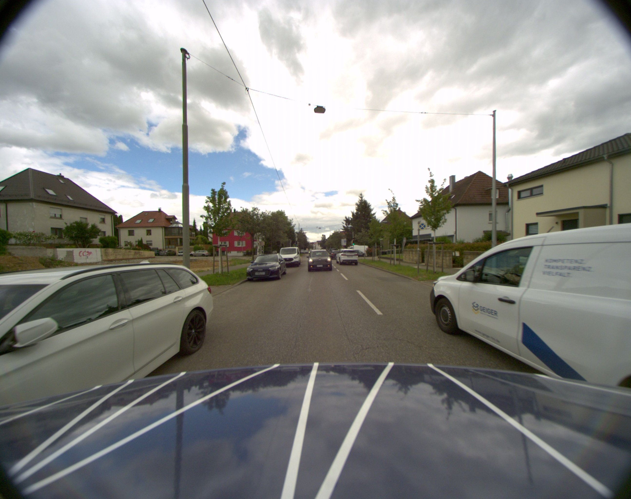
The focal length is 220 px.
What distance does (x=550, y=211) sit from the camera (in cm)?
1650

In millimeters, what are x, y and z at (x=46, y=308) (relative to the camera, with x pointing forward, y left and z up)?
(1865, 2276, -473)

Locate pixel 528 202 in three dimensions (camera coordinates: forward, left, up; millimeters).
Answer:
(18056, -17233, 4038)

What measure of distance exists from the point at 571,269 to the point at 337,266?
1930cm

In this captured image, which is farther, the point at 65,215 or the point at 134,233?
the point at 134,233

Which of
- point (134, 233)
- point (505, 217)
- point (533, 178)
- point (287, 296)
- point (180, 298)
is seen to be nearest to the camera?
point (180, 298)

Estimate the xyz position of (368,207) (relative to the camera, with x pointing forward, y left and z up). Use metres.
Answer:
(53.25, -12.36, 10.61)

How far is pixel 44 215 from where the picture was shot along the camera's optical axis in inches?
1172

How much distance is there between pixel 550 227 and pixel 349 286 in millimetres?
17666

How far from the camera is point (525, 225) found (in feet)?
60.0

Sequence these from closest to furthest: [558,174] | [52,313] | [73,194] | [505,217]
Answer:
[52,313]
[558,174]
[505,217]
[73,194]

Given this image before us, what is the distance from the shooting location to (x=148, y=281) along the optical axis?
3077mm

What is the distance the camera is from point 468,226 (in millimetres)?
26666

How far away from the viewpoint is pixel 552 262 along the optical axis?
7.67 feet

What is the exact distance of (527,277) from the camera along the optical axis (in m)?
2.56

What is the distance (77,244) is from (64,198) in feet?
24.5

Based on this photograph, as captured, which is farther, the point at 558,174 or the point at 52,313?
the point at 558,174

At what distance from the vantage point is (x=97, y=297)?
2272mm

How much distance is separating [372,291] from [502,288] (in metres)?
6.03

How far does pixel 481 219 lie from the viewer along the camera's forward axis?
26665 millimetres

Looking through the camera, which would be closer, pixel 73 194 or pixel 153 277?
pixel 153 277

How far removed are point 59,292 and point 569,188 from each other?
24362 millimetres

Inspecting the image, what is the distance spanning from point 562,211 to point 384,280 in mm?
13222
